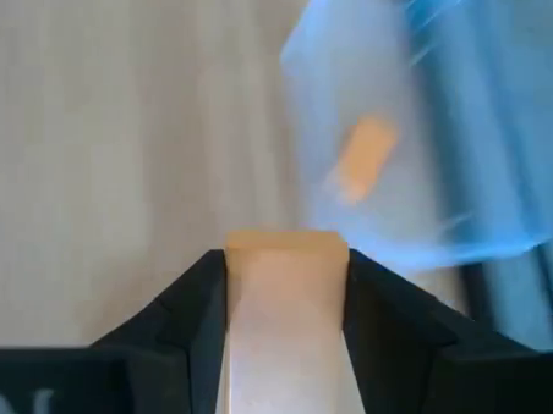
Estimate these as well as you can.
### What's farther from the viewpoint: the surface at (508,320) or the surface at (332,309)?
surface at (508,320)

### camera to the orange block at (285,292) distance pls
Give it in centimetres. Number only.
9.6

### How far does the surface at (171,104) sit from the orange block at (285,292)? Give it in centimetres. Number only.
21.1

